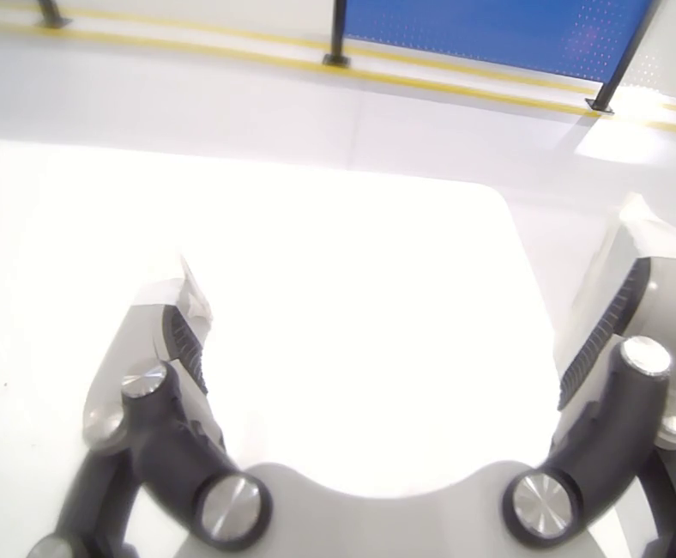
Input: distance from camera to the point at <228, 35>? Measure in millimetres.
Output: 2035mm
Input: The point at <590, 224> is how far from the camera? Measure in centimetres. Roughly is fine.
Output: 129cm
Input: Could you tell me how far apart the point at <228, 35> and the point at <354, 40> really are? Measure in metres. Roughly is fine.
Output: 0.63m
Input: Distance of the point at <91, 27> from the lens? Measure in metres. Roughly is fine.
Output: 2.06m
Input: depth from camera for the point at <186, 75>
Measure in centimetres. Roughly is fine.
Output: 177cm
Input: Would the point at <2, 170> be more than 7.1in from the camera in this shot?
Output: Yes
